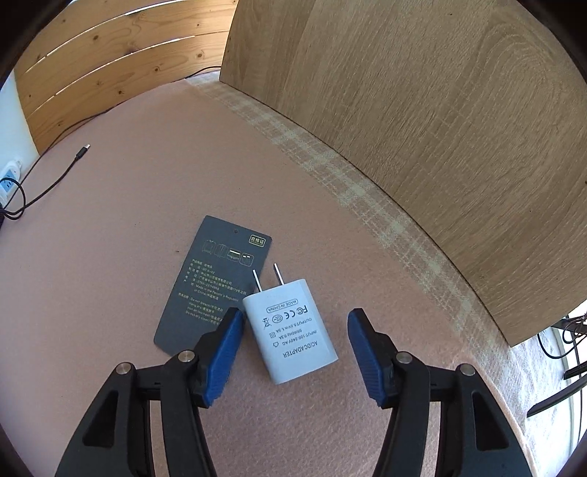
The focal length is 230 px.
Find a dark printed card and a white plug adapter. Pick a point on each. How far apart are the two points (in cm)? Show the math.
Dark printed card: pixel (215, 279), depth: about 13.2 cm
White plug adapter: pixel (296, 346), depth: about 9.9 cm
Difference in the image plane: about 5.7 cm
Depth difference = 13.2 - 9.9 = 3.3 cm
Distance = sqrt(difference in the image plane^2 + depth difference^2) = sqrt(5.7^2 + 3.3^2) = 6.6 cm
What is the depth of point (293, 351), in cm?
9.8
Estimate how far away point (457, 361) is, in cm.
12.5
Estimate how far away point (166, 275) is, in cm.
12.8
